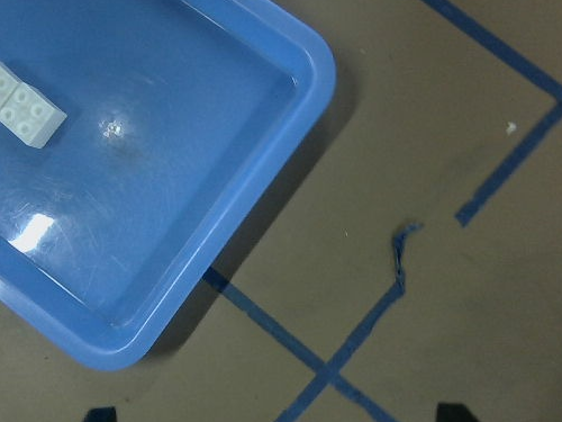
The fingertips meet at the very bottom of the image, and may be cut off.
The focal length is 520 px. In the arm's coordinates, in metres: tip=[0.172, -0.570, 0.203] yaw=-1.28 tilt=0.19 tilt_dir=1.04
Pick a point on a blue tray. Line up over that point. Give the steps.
Blue tray: at (189, 84)
Going straight down, the gripper lands at: (291, 318)
Error right in the picture ≈ -0.066 m
Error up in the picture ≈ 0.165 m
Picture right, in the arm's axes = (cos(yaw), sin(yaw)) = (cos(-1.28), sin(-1.28)) = (0.287, -0.958)
Picture up, in the arm's axes = (-sin(yaw), cos(yaw)) = (0.958, 0.287)
Move = error right × picture right + error up × picture up = -0.066 × (0.287, -0.958) + 0.165 × (0.958, 0.287) = (0.139, 0.111) m
New position = tip + move = (0.172, -0.570) + (0.139, 0.111) = (0.311, -0.459) m
Length of the move = √(0.139² + 0.111²) = 0.178 m
Lined up before the move (within 0.02 m)? 0.178 ≥ 0.02, so no
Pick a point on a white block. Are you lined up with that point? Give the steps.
White block: at (28, 115)
Going straight down, the gripper lands at: (291, 318)
Error right in the picture ≈ -0.178 m
Error up in the picture ≈ 0.145 m
Picture right, in the arm's axes = (cos(yaw), sin(yaw)) = (cos(-1.28), sin(-1.28)) = (0.287, -0.958)
Picture up, in the arm's axes = (-sin(yaw), cos(yaw)) = (0.958, 0.287)
Move = error right × picture right + error up × picture up = -0.178 × (0.287, -0.958) + 0.145 × (0.958, 0.287) = (0.088, 0.212) m
New position = tip + move = (0.172, -0.570) + (0.088, 0.212) = (0.260, -0.358) m
Length of the move = √(0.088² + 0.212²) = 0.230 m
Lined up (within 0.02 m)? 0.230 ≥ 0.02, so no
